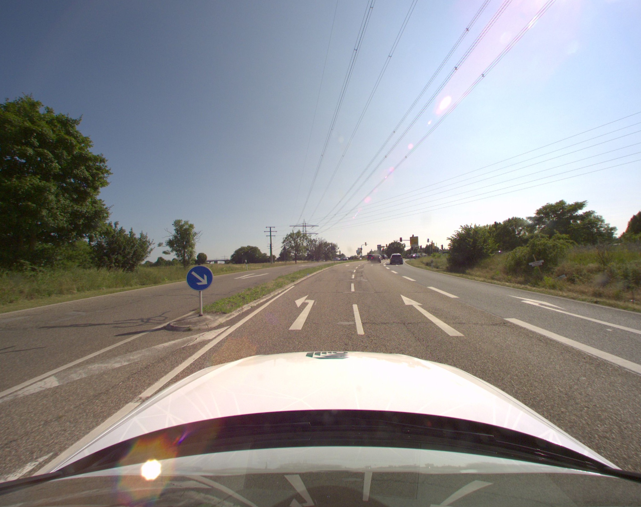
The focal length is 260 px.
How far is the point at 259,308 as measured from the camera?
759 cm

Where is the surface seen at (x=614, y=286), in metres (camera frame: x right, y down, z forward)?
(10.87, 1.20, 9.29)

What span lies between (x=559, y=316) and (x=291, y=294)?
8.08 metres

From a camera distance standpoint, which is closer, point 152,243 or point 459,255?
point 152,243

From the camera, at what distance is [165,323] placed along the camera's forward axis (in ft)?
19.9

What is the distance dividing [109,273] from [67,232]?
3.11m

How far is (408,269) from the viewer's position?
24.3m

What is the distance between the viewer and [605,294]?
9.27m

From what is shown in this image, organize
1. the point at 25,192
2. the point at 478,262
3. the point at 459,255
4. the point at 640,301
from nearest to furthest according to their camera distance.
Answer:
the point at 640,301
the point at 25,192
the point at 478,262
the point at 459,255

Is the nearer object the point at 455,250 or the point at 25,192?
the point at 25,192

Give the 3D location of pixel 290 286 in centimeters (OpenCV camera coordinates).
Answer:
(-149, 165, 1274)

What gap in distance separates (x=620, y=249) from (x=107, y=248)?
103ft

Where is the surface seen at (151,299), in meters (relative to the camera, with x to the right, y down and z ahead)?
(-6.40, 1.73, 9.77)

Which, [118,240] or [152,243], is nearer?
[118,240]

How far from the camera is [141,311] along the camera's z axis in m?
7.57

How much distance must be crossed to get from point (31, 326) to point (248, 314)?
5.00 meters

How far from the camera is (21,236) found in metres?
11.7

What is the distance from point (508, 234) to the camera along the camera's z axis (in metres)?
53.5

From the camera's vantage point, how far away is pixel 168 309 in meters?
7.69

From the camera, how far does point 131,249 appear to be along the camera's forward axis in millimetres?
17905

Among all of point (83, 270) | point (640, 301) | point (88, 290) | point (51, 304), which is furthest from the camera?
point (83, 270)

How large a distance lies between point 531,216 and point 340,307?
57.7m

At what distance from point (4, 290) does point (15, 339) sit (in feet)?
27.4
